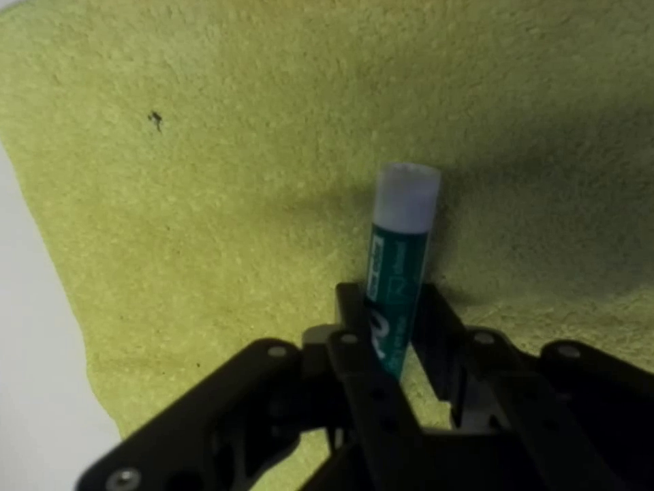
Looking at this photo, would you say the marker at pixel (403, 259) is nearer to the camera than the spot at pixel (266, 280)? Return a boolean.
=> True
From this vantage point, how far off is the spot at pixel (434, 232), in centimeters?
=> 17.0 cm.
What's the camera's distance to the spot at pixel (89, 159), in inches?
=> 7.8 in.
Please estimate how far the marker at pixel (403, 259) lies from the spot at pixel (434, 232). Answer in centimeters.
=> 2.1 cm.
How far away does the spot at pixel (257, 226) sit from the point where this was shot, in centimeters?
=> 18.7 cm.
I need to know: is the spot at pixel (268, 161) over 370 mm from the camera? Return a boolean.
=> False
